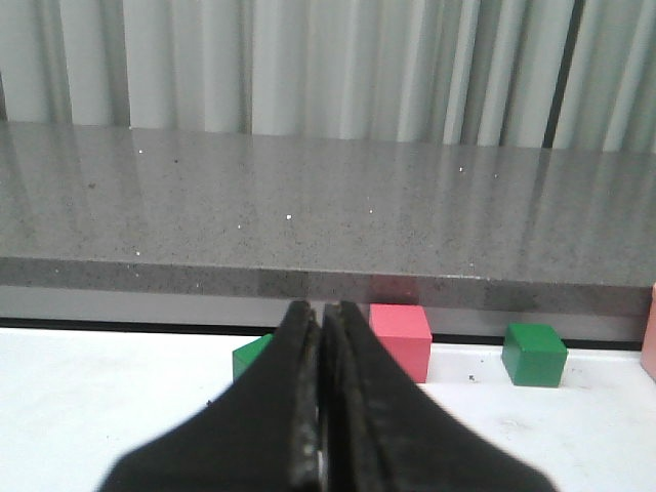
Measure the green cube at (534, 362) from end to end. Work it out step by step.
Actual size ≈ 6.6 cm
Endpoints: (533, 386), (536, 323)
Apparent size = √((536 − 533)² + (386 − 323)²) = 63 px
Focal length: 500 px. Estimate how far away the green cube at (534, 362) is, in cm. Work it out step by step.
Distance = focal length × actual size ÷ apparent size = 500 × 6.6 ÷ 63 = 52.4 cm
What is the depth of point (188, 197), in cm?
75.2
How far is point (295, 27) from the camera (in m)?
1.038
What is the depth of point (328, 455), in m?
0.102
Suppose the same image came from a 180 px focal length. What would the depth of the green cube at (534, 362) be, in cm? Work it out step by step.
Distance = focal length × actual size ÷ apparent size = 180 × 6.6 ÷ 63 = 18.9 cm
